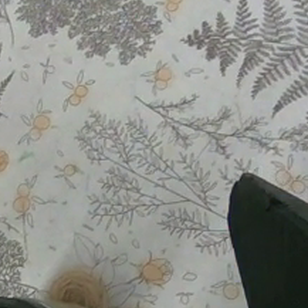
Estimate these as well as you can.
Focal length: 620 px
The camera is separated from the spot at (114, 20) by 45.2 cm.
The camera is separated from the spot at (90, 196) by 42.2 cm.
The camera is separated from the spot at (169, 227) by 40.6 cm.
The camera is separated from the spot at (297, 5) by 42.8 cm.
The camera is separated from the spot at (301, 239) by 10.9 cm.
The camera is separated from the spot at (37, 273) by 41.5 cm.
